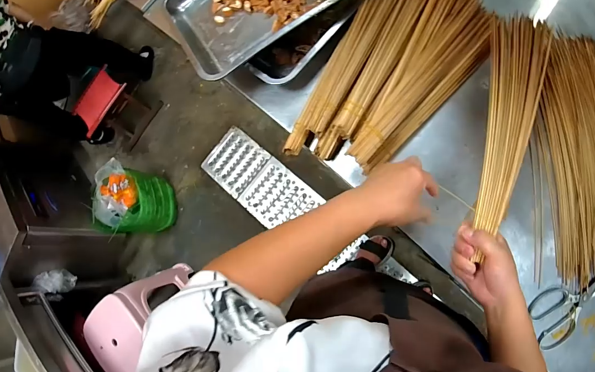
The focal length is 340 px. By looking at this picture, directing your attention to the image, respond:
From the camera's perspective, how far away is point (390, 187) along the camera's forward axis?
37.8cm

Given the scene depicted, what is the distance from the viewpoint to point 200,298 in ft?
0.893

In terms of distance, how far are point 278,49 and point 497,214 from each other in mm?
480

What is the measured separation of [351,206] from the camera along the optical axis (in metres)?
0.369

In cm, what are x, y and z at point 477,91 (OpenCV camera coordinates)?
(34.5, -18.4, 57.5)

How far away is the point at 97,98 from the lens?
1.385 meters

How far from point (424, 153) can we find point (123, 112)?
166.9 cm

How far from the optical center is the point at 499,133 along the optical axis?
40.3cm

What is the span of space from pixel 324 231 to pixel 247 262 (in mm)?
87

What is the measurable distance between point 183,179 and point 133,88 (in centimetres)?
63.3

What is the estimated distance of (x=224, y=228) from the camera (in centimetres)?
153.1

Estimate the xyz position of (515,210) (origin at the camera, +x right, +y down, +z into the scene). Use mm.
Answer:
(379, 39, 505)

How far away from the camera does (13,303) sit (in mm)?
788

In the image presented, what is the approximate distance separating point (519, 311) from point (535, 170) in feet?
0.930

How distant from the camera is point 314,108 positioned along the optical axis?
55.7 cm

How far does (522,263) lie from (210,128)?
1413 mm

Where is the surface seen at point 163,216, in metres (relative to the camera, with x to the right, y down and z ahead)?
(-0.577, 0.126, 1.391)

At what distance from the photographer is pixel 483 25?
1.663 ft
